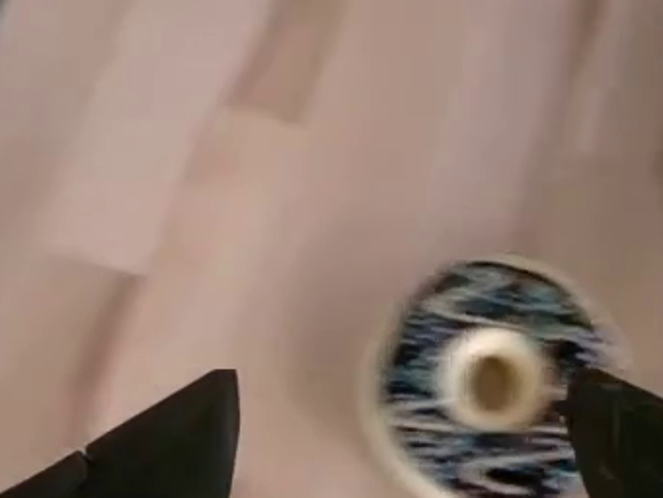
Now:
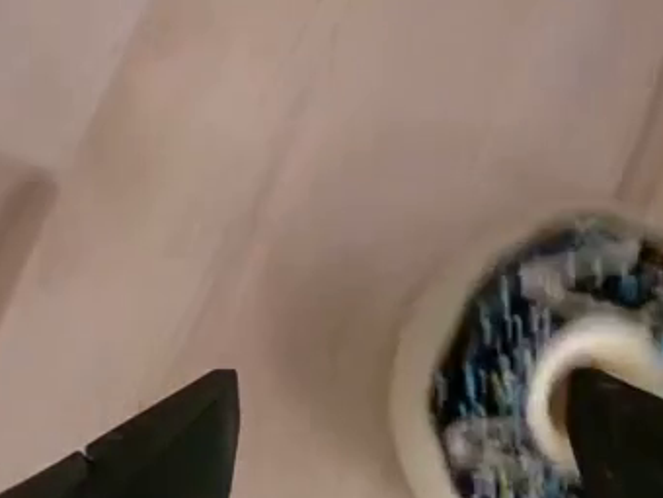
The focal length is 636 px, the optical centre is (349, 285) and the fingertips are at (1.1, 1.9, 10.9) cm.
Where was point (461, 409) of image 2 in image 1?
[399, 393]
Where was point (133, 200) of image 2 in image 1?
[187, 284]
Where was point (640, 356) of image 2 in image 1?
[521, 351]
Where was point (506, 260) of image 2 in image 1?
[421, 296]
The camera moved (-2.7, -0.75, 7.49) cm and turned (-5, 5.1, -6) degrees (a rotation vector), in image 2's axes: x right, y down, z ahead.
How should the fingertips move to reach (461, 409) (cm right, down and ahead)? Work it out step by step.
Same point in image 1: (399, 393)
Lens distortion: small
Corrected for the turn = (399, 393) rotated by (5, -5.1, 6) degrees = (334, 338)
Parallax in x = 334 − 461 = -127 px
Pixels from centre = 334 − 349 = -15 px
Depth = (focal length × move right − pixels from centre × move ahead) / parallax = (636 × (-2.7) − (-15) × 7.49) / (-127) = (-1717.2 − (-112.35)) / (-127) = -1604.85 / (-127) = 12.6 cm
Right of the camera = (x − centre x) × depth / focal length = (461 − 349) × 12.6 / 636 = 2.2 cm
Down from the camera = (y − centre y) × depth / focal length = (409 − 285) × 12.6 / 636 = 2.5 cm
Offset = (right, down, depth) − fingertips = (2.2, 2.5, 12.6) − (1.1, 1.9, 10.9) = (1.1, 0.6, 1.7) cm
Is that point where the fingertips would close? maybe
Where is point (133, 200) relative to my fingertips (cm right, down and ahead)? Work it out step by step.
Same point in image 1: (187, 284)
Lens distortion: small
Corrected for the turn = (187, 284) rotated by (5, -5.1, 6) degrees = (128, 207)
Parallax in y = 207 − 200 = 7 px, too small to triangulate
Depth by eye ≈ 14.8 cm
Right of the camera = (x − centre x) × depth / focal length = (133 − 349) × 14.8 / 636 = -5.0 cm
Down from the camera = (y − centre y) × depth / focal length = (200 − 285) × 14.8 / 636 = -2.0 cm
Offset = (right, down, depth) − fingertips = (-5.0, -2.0, 14.8) − (1.1, 1.9, 10.9) = (-6.1, -3.9, 3.9) cm
Is that point where the fingertips would close? no
